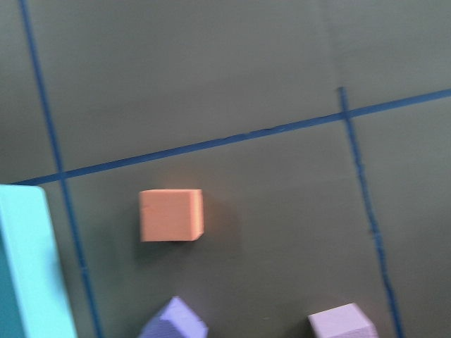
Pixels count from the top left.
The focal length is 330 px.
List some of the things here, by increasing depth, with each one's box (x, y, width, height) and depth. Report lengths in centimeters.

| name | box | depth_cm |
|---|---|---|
| orange cube | [140, 189, 64, 53] | 38.3 |
| pink block | [309, 303, 69, 35] | 38.4 |
| purple triangular block | [139, 296, 69, 42] | 39.1 |

